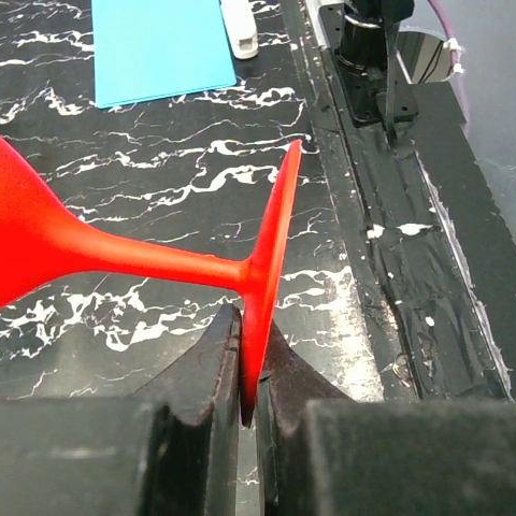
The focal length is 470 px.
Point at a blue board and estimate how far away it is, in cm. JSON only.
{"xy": [162, 47], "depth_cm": 55.3}
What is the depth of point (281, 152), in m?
0.48
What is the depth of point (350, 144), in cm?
48.0
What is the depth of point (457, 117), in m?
0.48
